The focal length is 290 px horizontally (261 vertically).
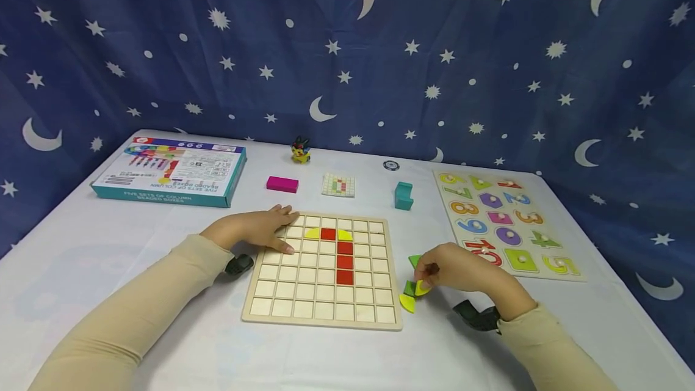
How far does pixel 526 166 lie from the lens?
0.78 m

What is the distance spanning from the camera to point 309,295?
42.1cm

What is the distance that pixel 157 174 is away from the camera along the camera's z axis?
0.51m

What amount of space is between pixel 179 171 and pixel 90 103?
0.780 ft

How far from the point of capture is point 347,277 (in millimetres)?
453

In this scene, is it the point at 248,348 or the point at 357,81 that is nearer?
the point at 248,348

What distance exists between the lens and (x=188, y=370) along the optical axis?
1.080ft

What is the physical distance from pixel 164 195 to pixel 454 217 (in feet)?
1.80

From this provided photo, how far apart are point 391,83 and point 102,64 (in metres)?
0.55

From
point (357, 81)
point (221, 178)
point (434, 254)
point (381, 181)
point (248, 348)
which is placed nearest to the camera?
point (248, 348)

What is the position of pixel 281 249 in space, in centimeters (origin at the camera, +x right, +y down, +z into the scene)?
(-10.6, 9.6, 45.9)

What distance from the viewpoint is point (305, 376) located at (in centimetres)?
34.0

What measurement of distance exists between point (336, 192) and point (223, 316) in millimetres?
328

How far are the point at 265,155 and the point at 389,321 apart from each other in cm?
46.3

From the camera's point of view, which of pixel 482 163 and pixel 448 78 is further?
pixel 482 163

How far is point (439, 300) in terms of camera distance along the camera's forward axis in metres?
0.45

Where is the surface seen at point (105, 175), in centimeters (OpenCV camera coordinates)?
(-42.5, -3.9, 49.4)

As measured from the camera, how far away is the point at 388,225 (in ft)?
1.82

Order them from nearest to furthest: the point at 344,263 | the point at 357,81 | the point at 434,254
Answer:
the point at 434,254 → the point at 344,263 → the point at 357,81

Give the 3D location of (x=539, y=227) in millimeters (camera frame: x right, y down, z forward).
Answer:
(395, 73, 619)

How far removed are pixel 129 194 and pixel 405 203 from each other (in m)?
0.51

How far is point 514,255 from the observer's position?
0.54m

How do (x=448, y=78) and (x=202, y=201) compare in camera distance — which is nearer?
(x=202, y=201)
